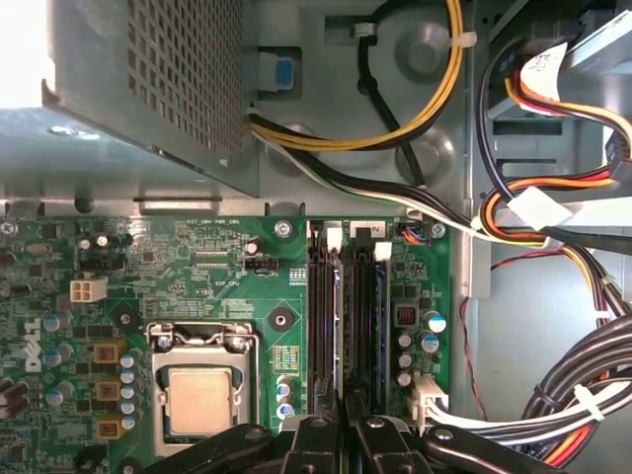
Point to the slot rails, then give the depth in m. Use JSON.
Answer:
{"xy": [321, 316], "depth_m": 0.172}

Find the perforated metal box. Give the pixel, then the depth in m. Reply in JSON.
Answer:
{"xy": [149, 89], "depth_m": 0.070}

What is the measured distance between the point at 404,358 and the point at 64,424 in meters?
0.17

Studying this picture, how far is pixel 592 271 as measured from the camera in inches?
5.96

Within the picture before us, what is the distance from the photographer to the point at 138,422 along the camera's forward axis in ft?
0.61

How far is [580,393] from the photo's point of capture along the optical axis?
0.439ft

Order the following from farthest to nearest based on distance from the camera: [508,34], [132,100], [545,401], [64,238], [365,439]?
1. [64,238]
2. [508,34]
3. [545,401]
4. [365,439]
5. [132,100]

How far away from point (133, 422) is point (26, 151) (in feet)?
0.51

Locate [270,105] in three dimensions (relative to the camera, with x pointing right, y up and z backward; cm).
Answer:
(-2.2, 6.8, -19.4)

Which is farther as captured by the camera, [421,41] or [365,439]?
[421,41]

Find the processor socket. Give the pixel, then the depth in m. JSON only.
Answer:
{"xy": [199, 396], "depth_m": 0.183}

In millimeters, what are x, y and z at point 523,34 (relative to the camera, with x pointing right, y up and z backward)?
(67, 67, -124)

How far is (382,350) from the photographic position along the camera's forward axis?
170mm

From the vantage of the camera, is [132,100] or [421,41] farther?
[421,41]

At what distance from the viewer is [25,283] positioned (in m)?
0.19

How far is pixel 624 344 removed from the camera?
0.13 m

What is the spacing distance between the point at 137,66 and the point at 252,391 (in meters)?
0.16

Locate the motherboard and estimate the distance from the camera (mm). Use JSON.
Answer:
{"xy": [198, 268], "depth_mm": 187}

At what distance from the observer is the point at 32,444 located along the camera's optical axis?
0.624 ft

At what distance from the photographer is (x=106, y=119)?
5.6 centimetres

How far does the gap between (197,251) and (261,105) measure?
7.9cm
